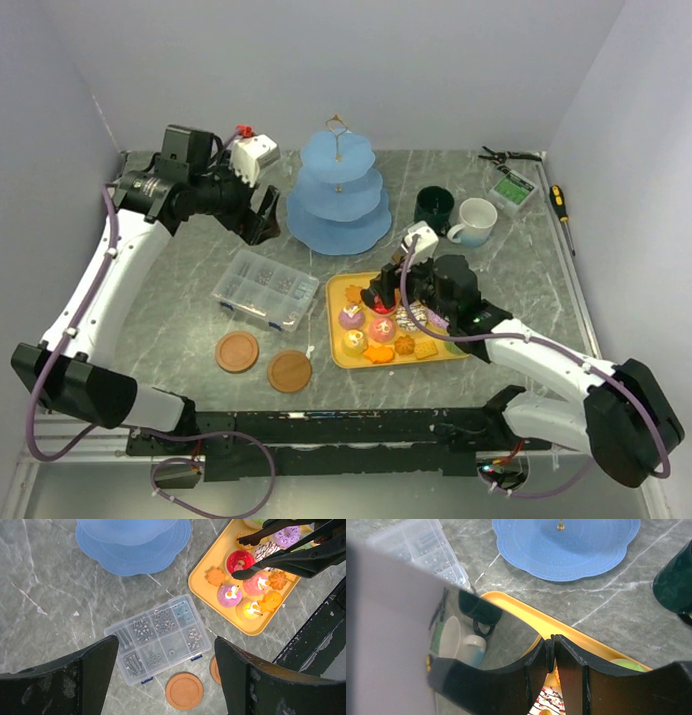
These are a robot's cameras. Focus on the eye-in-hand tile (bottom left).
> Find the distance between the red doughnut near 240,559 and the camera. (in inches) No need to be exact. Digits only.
16
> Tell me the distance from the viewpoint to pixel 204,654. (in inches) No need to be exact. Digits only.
17
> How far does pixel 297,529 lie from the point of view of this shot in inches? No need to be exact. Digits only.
16
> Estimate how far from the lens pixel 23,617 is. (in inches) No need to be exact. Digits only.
16
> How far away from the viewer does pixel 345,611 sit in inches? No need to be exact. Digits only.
18
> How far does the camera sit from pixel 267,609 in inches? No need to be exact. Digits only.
17
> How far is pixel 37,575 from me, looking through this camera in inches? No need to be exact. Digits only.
16
